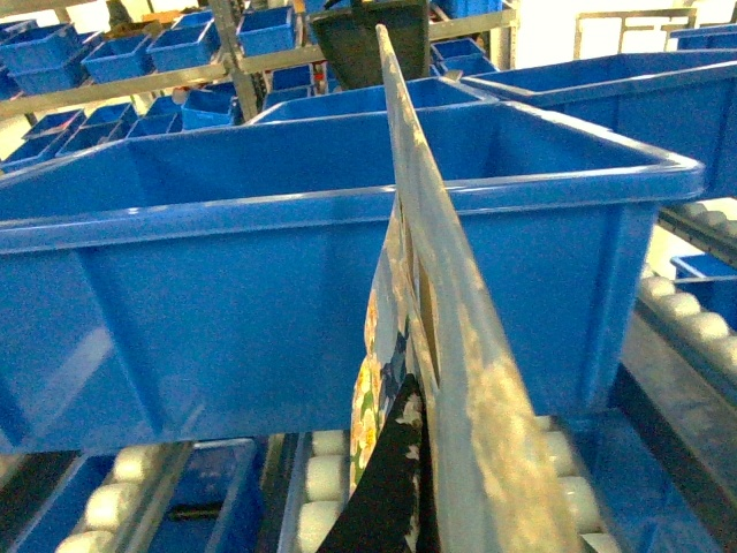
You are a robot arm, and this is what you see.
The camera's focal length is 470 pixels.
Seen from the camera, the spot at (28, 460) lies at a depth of 36.5 cm.
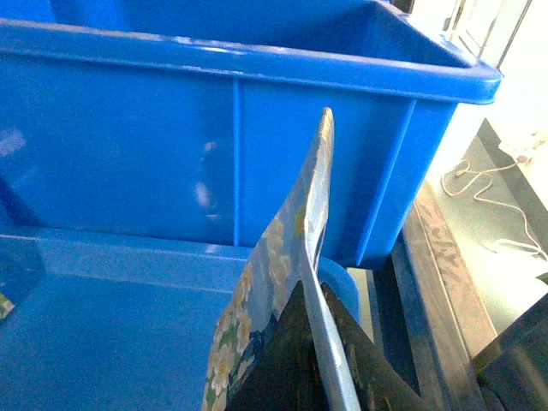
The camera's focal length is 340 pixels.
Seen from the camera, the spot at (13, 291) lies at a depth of 26.2 cm.
